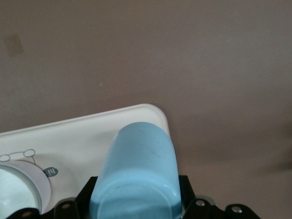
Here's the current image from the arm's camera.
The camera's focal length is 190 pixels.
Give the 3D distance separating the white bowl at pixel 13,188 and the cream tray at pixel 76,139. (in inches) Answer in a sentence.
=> The actual distance between the white bowl at pixel 13,188 and the cream tray at pixel 76,139 is close to 4.7 inches.
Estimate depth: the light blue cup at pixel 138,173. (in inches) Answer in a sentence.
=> The distance between the lens and the light blue cup at pixel 138,173 is 4.3 inches.
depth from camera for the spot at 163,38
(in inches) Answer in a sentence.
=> The range from the camera to the spot at 163,38 is 11.5 inches.
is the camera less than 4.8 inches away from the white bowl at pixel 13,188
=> No
